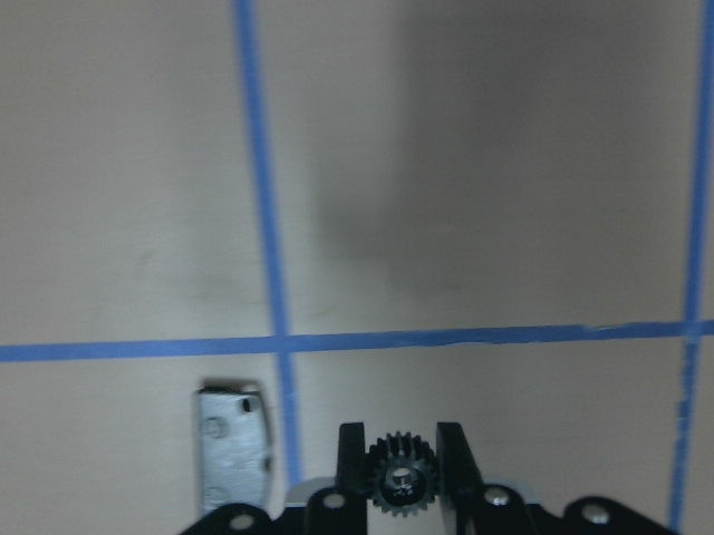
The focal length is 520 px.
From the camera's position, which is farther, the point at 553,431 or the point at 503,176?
the point at 553,431

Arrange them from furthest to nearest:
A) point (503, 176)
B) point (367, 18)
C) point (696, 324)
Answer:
point (696, 324)
point (503, 176)
point (367, 18)

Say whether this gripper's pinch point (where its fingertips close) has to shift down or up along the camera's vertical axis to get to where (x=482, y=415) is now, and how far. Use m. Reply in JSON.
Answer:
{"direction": "down", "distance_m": 0.030}

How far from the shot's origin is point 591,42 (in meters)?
0.266

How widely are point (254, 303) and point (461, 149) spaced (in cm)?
14.0

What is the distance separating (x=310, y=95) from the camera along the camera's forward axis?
0.264m

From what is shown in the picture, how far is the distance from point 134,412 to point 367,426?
5.29 inches

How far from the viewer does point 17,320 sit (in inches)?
11.05

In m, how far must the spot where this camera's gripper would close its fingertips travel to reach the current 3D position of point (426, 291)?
0.139

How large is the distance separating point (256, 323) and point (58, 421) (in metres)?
0.128

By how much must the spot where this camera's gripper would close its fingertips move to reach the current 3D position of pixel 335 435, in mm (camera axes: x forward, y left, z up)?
(142, 28, -40)

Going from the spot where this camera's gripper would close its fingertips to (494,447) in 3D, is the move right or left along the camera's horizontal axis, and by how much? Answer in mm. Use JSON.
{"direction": "right", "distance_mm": 69}

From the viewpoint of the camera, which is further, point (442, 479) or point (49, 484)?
point (49, 484)

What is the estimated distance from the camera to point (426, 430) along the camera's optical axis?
0.307 meters

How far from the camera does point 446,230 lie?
0.927ft

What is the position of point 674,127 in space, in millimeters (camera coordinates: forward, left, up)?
(277, -168, 75)

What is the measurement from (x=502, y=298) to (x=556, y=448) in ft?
0.340

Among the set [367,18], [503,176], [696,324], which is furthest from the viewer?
[696,324]

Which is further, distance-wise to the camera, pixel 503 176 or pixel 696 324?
pixel 696 324

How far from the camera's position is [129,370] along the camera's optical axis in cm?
29.0

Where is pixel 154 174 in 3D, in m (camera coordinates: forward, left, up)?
(0.268, 0.108, 0.048)

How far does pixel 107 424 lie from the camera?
11.66 inches

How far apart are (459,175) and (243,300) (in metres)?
0.136

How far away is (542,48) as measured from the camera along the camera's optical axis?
265 mm

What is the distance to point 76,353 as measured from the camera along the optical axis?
286mm

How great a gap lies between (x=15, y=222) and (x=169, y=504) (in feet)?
0.600

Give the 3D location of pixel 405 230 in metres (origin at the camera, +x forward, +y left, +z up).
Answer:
(0.281, -0.024, 0.020)
